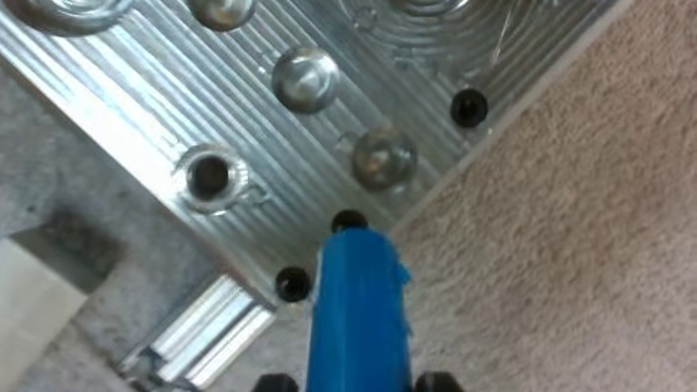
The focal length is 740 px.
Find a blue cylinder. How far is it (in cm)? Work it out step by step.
Position in the image: (359, 382)
Opposite edges: (309, 362), (409, 362)
Span in pixels = 409 - 309 = 100 px
Physical span ≈ 1.5 cm
Depth = focal length × physical span / span in pixels = 740 × 1.5 / 100 = 11.1 cm
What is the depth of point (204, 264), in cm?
26.2
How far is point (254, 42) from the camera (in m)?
0.195
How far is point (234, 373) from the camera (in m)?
0.270
